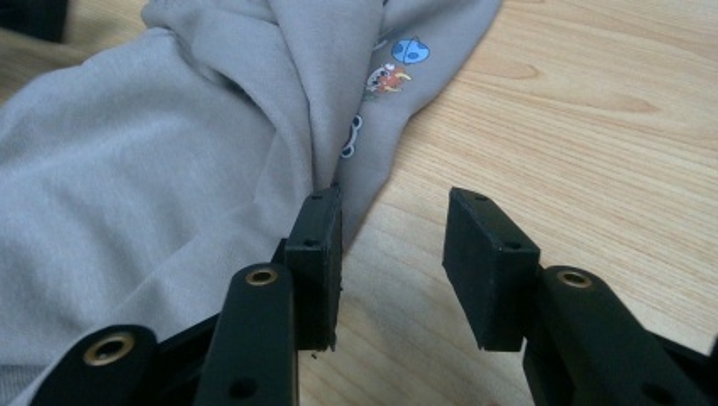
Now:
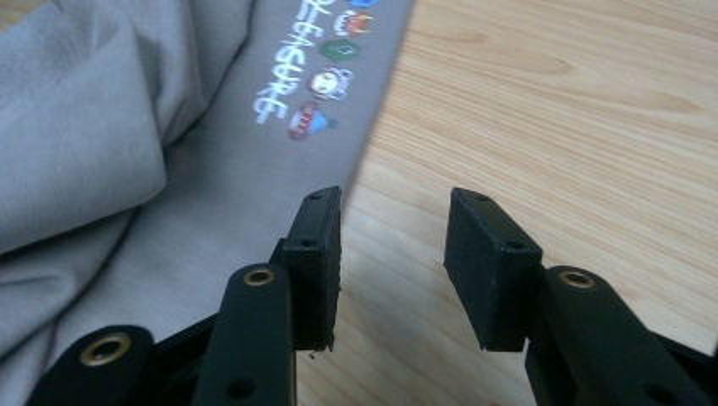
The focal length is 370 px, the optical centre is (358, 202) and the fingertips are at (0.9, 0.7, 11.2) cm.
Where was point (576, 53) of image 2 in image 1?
[544, 58]
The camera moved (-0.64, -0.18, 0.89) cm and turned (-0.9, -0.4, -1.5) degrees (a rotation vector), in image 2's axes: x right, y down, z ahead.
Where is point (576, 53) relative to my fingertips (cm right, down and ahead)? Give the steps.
Match in image 1: (544, 58)
Lens distortion: small
Without the rotation = (544, 58) rotated by (0.9, 0.4, 1.5) degrees = (552, 56)
Disparity in x = 552 - 576 = -24 px
Pixels from centre = 552 - 358 = 194 px
Depth = (focal length * move right - pixels from centre * move ahead) / disparity = (370 * (-0.64) - 194 * 0.89) / (-24) = (-236.8 - 172.66) / (-24) = -409.46 / (-24) = 17.1 cm
Right of the camera ≈ 10.2 cm
Down from the camera ≈ -7.0 cm
From the fingertips = (right, down, depth) - fingertips = (10.2, -7.0, 17.1) - (0.9, 0.7, 11.2) = (9.3, -7.7, 5.9) cm
Between the fingers? no
